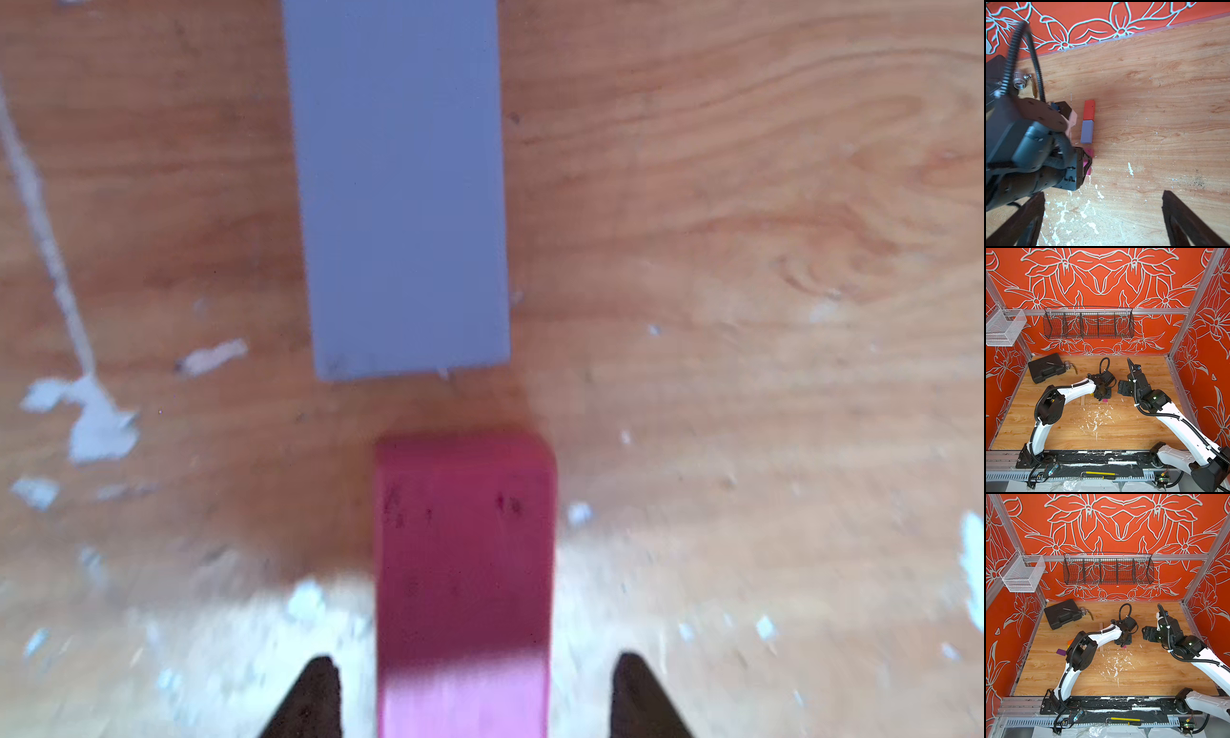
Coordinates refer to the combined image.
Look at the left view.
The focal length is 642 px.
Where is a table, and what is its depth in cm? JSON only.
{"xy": [935, 268], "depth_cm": 11.8}
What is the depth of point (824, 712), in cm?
13.2
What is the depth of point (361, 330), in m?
0.090
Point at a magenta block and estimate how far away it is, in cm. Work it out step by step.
Location: (463, 564)
Edge pixels: (375, 629), (550, 630)
Size in pixels = √((550 − 375)² + (630 − 629)²) = 175 px
True size ≈ 2.7 cm
Distance = focal length × true size ÷ size in pixels = 642 × 2.7 ÷ 175 = 9.9 cm
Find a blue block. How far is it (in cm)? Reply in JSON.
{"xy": [395, 129], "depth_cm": 8.7}
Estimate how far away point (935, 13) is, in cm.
11.0
